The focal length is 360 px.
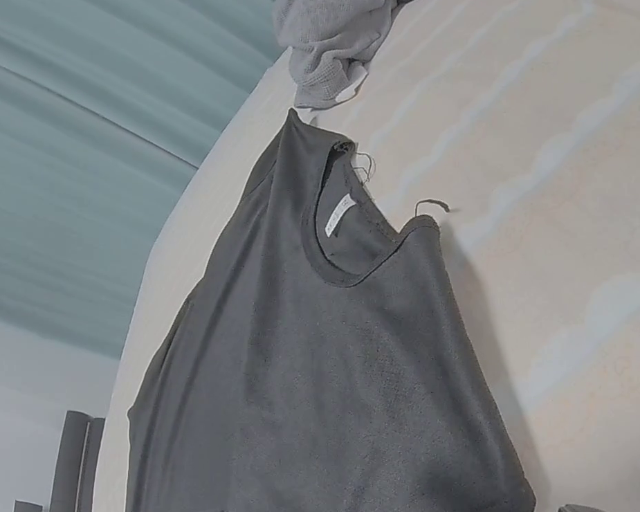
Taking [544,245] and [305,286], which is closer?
[544,245]

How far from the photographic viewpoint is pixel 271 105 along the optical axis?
0.745m

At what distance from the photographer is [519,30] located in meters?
0.215

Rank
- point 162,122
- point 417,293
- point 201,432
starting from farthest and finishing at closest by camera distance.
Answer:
point 162,122 → point 201,432 → point 417,293

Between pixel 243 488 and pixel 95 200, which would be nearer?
pixel 243 488

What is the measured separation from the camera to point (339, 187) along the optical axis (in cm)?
29.3

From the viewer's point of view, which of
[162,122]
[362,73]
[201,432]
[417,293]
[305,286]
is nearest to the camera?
[417,293]

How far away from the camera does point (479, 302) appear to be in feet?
0.466

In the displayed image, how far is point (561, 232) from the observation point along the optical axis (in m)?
0.125

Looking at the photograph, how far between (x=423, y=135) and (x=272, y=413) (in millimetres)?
214

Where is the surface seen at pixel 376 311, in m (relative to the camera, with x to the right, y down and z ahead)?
(0.029, 0.029, 0.187)

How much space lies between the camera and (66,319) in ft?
7.131

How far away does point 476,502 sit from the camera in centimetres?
9.3

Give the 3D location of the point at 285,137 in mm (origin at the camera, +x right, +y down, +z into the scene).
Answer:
(-39, -127, 391)

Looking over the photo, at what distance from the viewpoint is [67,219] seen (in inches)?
69.15

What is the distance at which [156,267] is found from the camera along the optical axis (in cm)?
111.9

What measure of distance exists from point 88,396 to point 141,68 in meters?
2.001

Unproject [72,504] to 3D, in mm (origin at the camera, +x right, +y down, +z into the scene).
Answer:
(-1555, 1341, 1609)

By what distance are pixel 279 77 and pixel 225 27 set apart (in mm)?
736

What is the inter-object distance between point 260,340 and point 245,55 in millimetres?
1493

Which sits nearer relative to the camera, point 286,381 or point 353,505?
point 353,505

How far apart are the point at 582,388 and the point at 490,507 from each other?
0.051 metres

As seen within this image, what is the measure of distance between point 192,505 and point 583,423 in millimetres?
320
